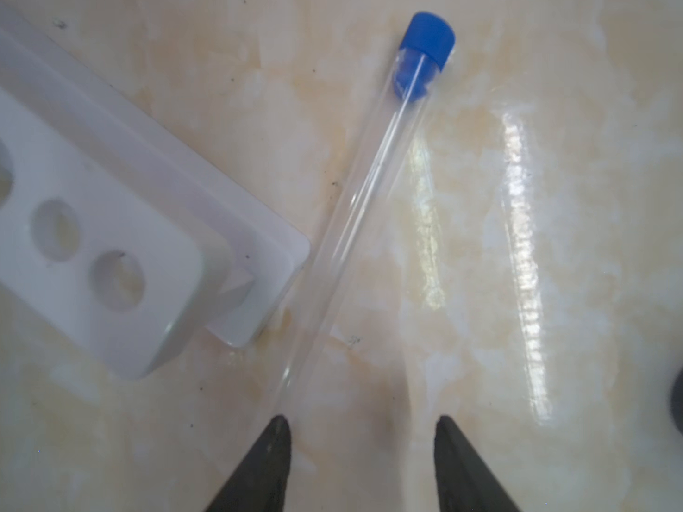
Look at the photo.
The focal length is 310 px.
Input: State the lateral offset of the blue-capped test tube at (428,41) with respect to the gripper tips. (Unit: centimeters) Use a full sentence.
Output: Laterally, the blue-capped test tube at (428,41) lies away from the gripper tips by 2.3cm right.
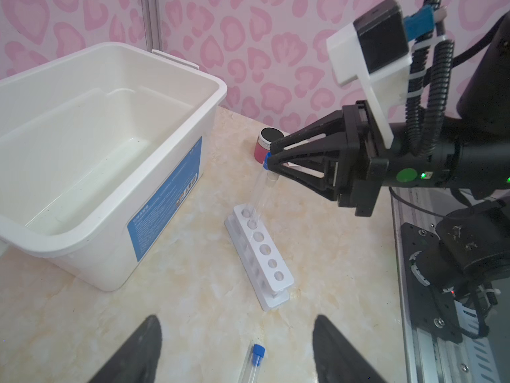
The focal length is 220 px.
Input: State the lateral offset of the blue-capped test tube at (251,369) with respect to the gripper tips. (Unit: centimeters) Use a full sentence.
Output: Laterally, the blue-capped test tube at (251,369) lies away from the gripper tips by 2.3cm right.
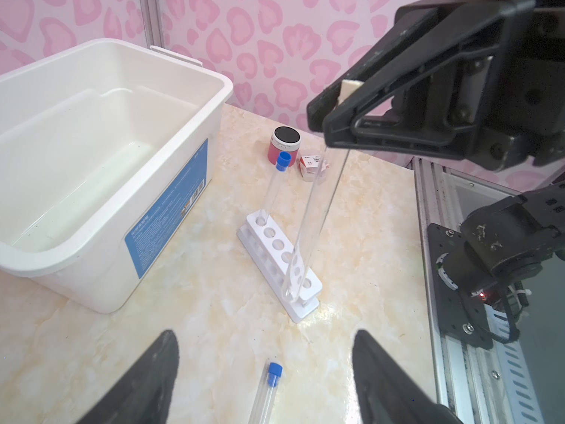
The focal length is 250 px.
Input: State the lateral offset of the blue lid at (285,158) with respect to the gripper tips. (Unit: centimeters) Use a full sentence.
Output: Laterally, the blue lid at (285,158) lies away from the gripper tips by 3.1cm right.
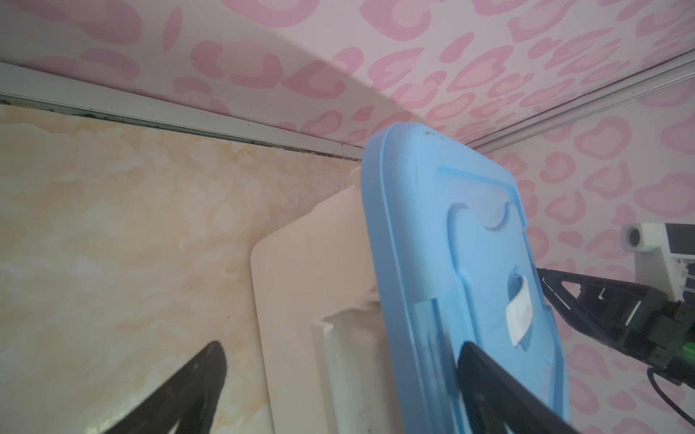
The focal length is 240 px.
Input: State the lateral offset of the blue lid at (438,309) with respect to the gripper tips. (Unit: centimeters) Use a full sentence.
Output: Laterally, the blue lid at (438,309) lies away from the gripper tips by 3.7cm right.
